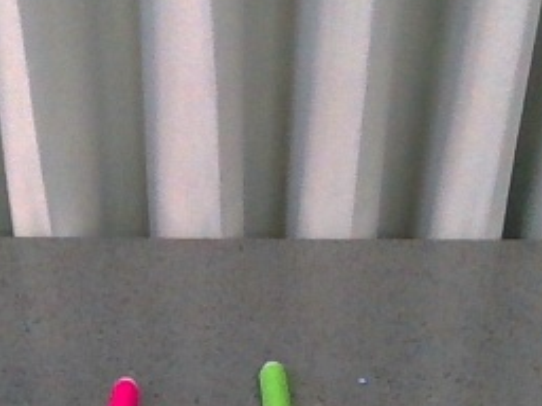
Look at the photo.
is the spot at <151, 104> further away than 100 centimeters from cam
no
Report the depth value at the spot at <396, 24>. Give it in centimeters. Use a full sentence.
From where the picture was taken, the spot at <396, 24> is about 60.7 centimeters away.
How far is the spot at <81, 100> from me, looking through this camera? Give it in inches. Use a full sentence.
The spot at <81, 100> has a depth from the camera of 24.9 inches.
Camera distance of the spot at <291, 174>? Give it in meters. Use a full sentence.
Measured from the camera, the spot at <291, 174> is 0.677 meters away.
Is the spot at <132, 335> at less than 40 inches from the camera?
yes
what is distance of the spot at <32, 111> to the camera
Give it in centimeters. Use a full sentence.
Looking through the camera, the spot at <32, 111> is about 60.6 centimeters away.
